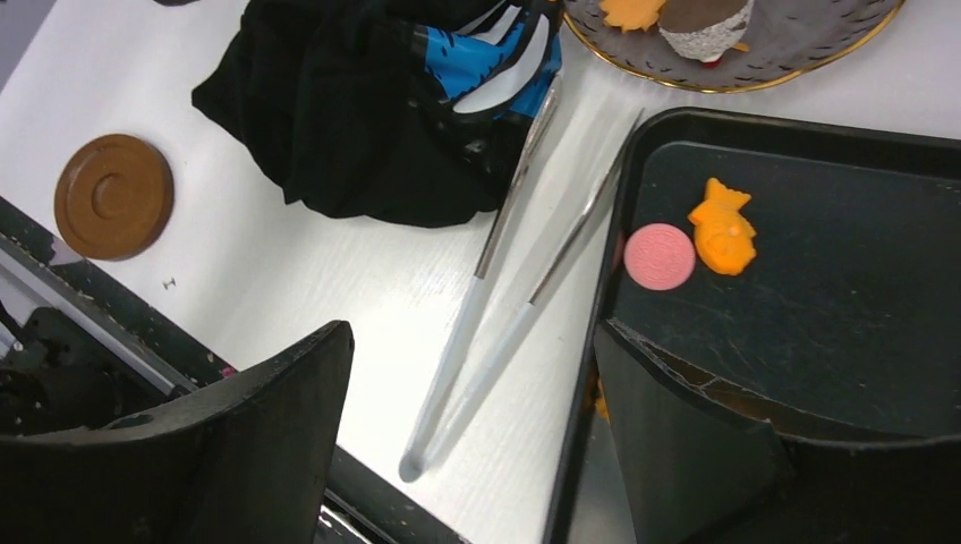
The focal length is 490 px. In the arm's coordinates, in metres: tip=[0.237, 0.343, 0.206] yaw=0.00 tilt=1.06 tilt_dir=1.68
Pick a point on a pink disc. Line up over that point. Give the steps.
Pink disc: pixel (658, 252)
Where the gripper would land: (531, 341)
Offset right in the image: about 0.087 m
Offset up in the image: about 0.058 m
Image right, in the arm's axes = (cos(yaw), sin(yaw)) = (cos(0.00), sin(0.00)) = (1.000, 0.000)
Image up, in the arm's axes = (-sin(yaw), cos(yaw)) = (0.000, 1.000)
Move = offset right * image right + offset up * image up = 0.087 * (1.000, 0.000) + 0.058 * (0.000, 1.000) = (0.087, 0.058) m
Goal = tip + move = (0.237, 0.343) + (0.087, 0.058) = (0.324, 0.401) m
Distance to move = sqrt(0.087^2 + 0.058^2) = 0.105 m
Lined up already (within 0.02 m)? 0.105 >= 0.02, so no
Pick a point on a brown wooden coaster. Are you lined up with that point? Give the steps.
Brown wooden coaster: pixel (115, 186)
Where the gripper would land: (531, 341)
Offset right in the image: about -0.350 m
Offset up in the image: about 0.132 m
Image right, in the arm's axes = (cos(yaw), sin(yaw)) = (cos(0.00), sin(0.00)) = (1.000, 0.000)
Image up, in the arm's axes = (-sin(yaw), cos(yaw)) = (0.000, 1.000)
Move = offset right * image right + offset up * image up = -0.350 * (1.000, 0.000) + 0.132 * (0.000, 1.000) = (-0.350, 0.132) m
Goal = tip + move = (0.237, 0.343) + (-0.350, 0.132) = (-0.113, 0.475) m
Distance to move = sqrt((-0.350)^2 + 0.132^2) = 0.374 m
Lined up (within 0.02 m)? 0.374 >= 0.02, so no
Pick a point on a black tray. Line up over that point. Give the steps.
Black tray: pixel (779, 367)
Where the gripper would land: (531, 341)
Offset right in the image: about 0.157 m
Offset up in the image: about -0.018 m
Image right, in the arm's axes = (cos(yaw), sin(yaw)) = (cos(0.00), sin(0.00)) = (1.000, 0.000)
Image up, in the arm's axes = (-sin(yaw), cos(yaw)) = (0.000, 1.000)
Move = offset right * image right + offset up * image up = 0.157 * (1.000, 0.000) + (-0.018) * (0.000, 1.000) = (0.157, -0.018) m
Goal = tip + move = (0.237, 0.343) + (0.157, -0.018) = (0.394, 0.325) m
Distance to move = sqrt(0.157^2 + (-0.018)^2) = 0.158 m
Lined up already (within 0.02 m)? 0.158 >= 0.02, so no
